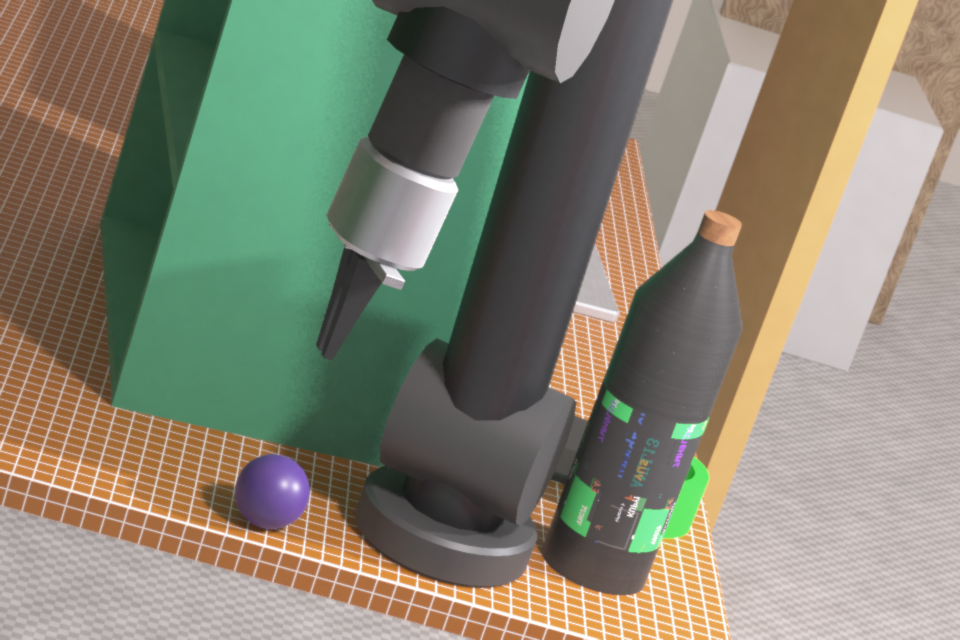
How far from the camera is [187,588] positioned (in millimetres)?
3829

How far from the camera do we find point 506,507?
2.14 meters

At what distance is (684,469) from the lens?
220.7cm

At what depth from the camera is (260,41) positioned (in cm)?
215.0

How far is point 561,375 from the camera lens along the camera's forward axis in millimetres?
2627

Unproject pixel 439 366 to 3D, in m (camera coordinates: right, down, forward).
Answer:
(-0.031, 0.036, 2.151)

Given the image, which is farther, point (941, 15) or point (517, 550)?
point (941, 15)

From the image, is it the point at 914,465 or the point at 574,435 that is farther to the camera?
the point at 914,465

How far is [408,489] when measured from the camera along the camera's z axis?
2183 millimetres

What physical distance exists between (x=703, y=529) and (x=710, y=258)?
0.34 meters

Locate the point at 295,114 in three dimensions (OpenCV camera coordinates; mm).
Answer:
(-143, -159, 2178)

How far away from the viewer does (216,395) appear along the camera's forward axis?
2.27 meters

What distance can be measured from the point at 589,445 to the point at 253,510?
10.84 inches

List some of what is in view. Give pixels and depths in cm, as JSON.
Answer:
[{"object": "bottle", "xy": [649, 416], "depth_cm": 217.1}]

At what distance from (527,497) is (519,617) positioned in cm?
9.1

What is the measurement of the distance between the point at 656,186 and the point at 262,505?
358.4 centimetres

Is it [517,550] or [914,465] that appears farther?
[914,465]

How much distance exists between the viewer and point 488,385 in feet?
6.93
